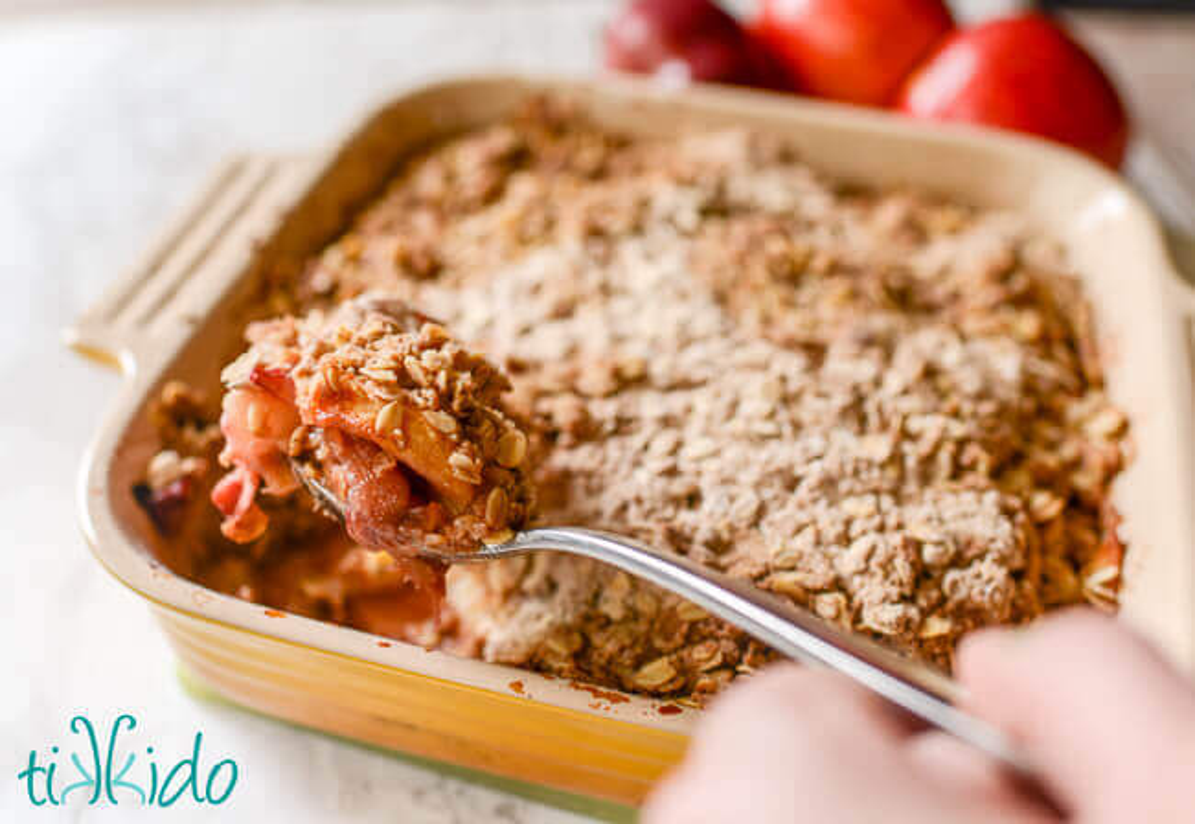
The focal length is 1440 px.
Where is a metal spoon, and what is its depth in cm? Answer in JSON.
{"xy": [751, 618], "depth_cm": 27.5}
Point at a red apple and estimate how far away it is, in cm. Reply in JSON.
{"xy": [1021, 85], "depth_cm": 43.2}
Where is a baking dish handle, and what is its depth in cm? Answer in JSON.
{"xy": [190, 262], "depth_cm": 37.8}
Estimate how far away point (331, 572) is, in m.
0.351
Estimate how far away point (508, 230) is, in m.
0.390
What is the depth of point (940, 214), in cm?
40.7
